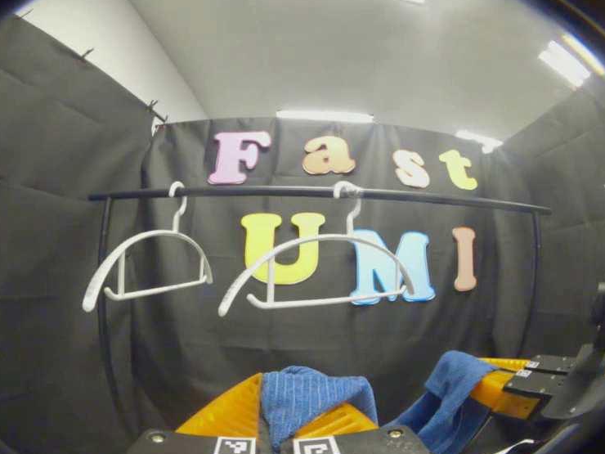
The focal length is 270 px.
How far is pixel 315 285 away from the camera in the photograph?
936 mm

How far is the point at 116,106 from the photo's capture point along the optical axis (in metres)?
0.930

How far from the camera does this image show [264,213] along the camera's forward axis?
1082 millimetres

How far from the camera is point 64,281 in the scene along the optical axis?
2.042ft

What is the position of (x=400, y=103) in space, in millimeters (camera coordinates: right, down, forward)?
(1140, -1573, 2499)

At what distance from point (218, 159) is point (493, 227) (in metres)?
1.335

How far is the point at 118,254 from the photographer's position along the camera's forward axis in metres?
0.234

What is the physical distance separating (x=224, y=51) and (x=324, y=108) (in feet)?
4.578

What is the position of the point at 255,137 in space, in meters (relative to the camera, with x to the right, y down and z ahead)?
(-0.228, -0.525, 1.248)

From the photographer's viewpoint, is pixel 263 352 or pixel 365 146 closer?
pixel 263 352

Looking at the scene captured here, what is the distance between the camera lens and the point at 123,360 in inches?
28.19

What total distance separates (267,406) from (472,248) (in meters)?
1.123

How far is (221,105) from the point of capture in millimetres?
2826

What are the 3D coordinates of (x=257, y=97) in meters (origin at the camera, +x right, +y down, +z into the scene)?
(-0.484, -1.745, 2.713)

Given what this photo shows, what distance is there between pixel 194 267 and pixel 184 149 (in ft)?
2.373

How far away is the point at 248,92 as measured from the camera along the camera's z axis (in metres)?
2.620

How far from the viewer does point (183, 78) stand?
2091 millimetres

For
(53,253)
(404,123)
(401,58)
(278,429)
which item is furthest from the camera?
(404,123)

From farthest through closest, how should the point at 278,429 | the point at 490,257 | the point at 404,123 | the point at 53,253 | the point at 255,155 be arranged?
the point at 404,123 → the point at 255,155 → the point at 490,257 → the point at 53,253 → the point at 278,429

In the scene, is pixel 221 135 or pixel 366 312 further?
pixel 221 135

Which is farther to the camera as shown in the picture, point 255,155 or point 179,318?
point 255,155

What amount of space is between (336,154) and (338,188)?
0.884 m

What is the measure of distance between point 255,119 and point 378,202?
2.725 ft
